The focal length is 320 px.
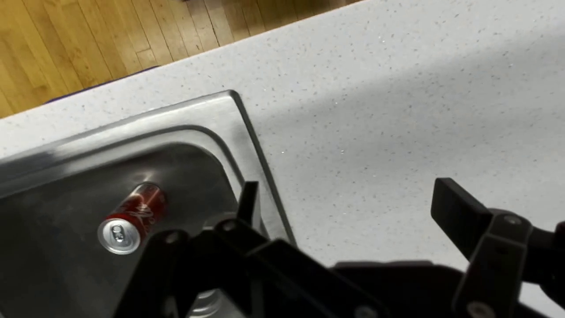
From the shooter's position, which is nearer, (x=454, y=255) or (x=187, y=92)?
(x=187, y=92)

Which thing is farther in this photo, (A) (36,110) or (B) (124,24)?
(B) (124,24)

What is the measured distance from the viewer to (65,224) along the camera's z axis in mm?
524

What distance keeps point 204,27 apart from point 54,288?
0.90 m

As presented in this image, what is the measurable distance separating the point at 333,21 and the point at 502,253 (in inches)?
11.00

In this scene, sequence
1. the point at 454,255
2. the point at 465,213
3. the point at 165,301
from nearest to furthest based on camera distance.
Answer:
the point at 165,301 < the point at 465,213 < the point at 454,255

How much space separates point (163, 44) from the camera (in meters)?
1.14

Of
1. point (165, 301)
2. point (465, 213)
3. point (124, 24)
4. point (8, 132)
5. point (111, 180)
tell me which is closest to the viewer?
point (165, 301)

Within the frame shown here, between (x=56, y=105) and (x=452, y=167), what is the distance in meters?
0.44

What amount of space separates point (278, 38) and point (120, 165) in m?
0.33

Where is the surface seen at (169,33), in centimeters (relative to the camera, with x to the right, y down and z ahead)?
(-40.8, -42.7, 113.1)

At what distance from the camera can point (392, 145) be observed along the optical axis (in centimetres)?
35.6

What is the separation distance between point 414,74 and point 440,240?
0.672 ft

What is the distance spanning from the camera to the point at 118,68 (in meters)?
1.17

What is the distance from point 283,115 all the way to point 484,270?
0.916 feet

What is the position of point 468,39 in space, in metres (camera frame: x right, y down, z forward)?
(0.184, -0.116, 0.323)

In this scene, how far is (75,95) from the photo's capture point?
339mm

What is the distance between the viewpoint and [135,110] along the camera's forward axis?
344 mm

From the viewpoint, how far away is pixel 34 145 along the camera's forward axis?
354 millimetres

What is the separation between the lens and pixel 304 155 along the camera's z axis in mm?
360

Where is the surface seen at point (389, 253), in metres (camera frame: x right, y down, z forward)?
(0.129, 0.122, 0.399)

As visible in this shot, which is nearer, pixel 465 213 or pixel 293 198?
pixel 465 213

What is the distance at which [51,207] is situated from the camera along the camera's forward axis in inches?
20.19
